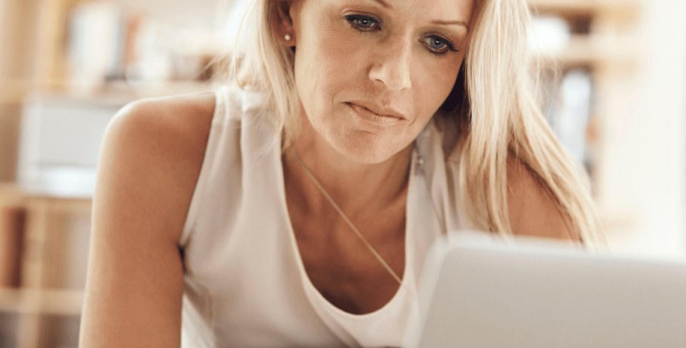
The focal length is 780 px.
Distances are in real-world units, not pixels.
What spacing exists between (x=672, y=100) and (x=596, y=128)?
407 mm

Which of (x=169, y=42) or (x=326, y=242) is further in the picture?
(x=169, y=42)

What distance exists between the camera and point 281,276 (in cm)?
99

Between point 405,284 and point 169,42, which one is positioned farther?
point 169,42

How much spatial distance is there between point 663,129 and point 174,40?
6.38ft

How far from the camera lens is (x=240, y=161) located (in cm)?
102

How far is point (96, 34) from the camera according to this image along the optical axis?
10.2 ft

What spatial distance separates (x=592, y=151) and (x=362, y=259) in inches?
77.6

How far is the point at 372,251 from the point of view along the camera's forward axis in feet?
3.48

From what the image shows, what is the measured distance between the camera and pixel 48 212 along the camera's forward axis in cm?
310

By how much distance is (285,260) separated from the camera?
1.00m

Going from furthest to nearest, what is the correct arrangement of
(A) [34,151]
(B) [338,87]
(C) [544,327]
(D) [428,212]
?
1. (A) [34,151]
2. (D) [428,212]
3. (B) [338,87]
4. (C) [544,327]

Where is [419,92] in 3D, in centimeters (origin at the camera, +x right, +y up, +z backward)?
(9, 9, -90)

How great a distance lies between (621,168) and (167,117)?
2.38 m

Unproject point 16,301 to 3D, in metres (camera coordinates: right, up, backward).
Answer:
(-1.23, -0.48, -3.02)

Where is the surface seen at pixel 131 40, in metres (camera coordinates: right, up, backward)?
(-0.82, 0.52, -3.13)

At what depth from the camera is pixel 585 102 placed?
9.21 feet

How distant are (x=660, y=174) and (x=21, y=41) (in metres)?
2.69

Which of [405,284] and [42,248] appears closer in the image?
[405,284]

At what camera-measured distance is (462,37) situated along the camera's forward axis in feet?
2.98

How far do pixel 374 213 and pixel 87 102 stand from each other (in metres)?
2.12

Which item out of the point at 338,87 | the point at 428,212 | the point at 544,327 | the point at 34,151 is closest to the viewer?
the point at 544,327

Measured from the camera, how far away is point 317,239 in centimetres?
106
